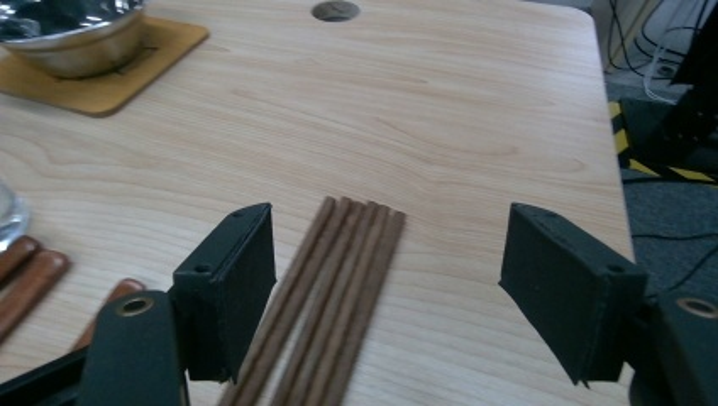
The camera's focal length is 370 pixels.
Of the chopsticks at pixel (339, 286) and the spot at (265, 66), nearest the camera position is the chopsticks at pixel (339, 286).
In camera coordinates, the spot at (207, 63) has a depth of 12.3 inches.
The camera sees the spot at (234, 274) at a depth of 2.9 inches.
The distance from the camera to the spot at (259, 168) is 9.3 inches.
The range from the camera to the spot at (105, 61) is 11.2 inches.
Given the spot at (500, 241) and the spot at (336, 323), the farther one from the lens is the spot at (500, 241).
